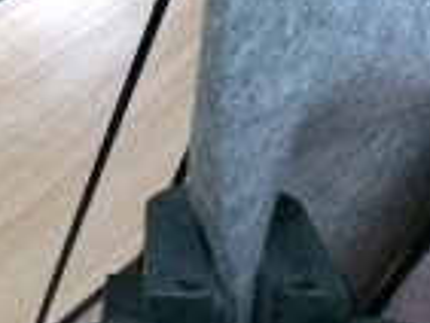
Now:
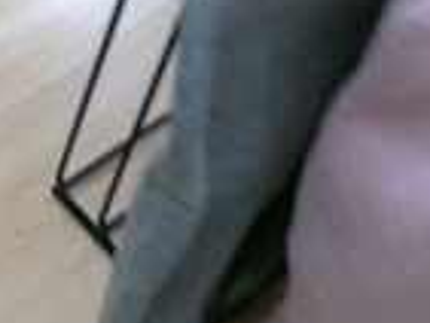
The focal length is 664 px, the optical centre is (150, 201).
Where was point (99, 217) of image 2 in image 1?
out of view
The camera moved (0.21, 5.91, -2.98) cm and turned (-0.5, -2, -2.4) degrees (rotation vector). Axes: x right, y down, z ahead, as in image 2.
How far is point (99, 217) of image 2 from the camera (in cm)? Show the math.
Same point in image 1: out of view, so can't triangulate
Depth by eye ~ 28.4 cm
